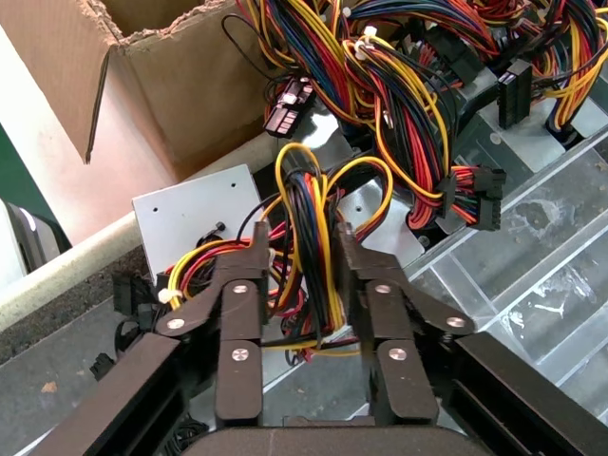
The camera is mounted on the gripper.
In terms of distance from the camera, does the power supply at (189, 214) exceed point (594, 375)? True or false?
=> false
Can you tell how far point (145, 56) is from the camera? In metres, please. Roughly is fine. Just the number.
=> 0.27
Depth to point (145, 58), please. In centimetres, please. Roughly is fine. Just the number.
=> 27
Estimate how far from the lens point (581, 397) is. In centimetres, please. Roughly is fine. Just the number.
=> 42
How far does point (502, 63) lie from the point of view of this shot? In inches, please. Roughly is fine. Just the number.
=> 13
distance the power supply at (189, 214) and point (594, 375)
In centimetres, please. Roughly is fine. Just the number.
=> 43
